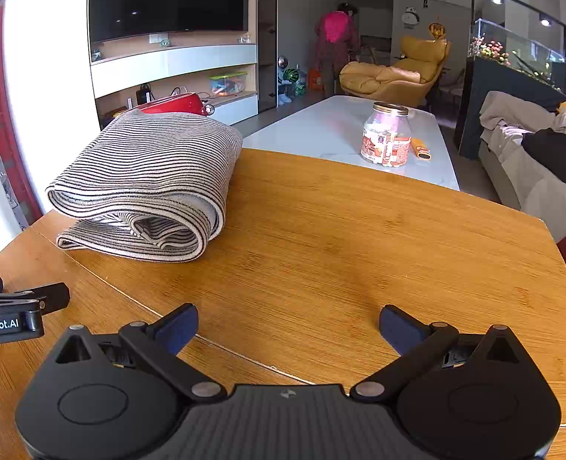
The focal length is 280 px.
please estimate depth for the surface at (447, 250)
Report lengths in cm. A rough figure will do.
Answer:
20 cm
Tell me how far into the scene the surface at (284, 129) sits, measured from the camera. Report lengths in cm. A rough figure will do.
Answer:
85 cm
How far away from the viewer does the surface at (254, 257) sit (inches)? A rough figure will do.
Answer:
8 in
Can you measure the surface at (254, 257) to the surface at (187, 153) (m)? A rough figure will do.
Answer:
0.10 m
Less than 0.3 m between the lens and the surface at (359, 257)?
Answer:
yes
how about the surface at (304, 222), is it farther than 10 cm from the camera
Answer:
yes
